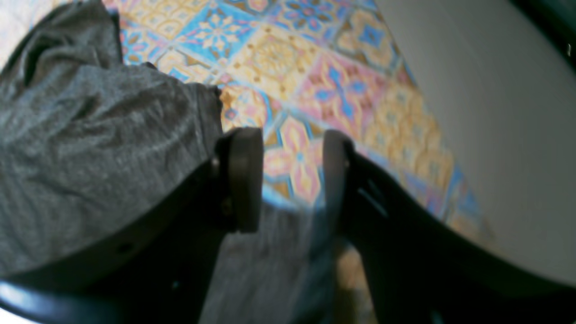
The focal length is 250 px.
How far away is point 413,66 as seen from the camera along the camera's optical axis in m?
0.283

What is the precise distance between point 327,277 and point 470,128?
0.207 m

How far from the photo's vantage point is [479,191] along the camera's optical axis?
227mm

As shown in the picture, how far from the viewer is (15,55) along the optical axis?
1.013 feet

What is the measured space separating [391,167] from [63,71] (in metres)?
0.391

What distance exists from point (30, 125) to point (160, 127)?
0.470 feet

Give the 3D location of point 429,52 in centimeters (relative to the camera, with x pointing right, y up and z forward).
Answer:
(16.7, 13.0, 28.9)

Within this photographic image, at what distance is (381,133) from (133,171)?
245 millimetres

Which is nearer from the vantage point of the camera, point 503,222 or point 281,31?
point 503,222

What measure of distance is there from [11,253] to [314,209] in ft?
0.887

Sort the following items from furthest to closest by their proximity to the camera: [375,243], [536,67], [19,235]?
[536,67]
[19,235]
[375,243]

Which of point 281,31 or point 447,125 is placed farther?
point 281,31

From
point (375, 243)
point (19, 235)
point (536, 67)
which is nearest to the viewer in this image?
point (375, 243)

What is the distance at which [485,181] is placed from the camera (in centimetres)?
23.0

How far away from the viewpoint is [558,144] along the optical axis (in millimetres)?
240

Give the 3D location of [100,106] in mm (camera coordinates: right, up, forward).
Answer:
(-191, 57, 249)

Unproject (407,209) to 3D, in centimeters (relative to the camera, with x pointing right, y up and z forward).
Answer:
(3.3, -1.3, 6.8)

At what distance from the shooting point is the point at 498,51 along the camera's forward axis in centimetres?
28.5

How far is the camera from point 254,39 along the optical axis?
314mm

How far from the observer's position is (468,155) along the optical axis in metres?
0.240

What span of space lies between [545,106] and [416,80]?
0.133m

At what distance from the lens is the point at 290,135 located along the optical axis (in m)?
0.258

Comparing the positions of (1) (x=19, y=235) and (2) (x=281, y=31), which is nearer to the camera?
(1) (x=19, y=235)
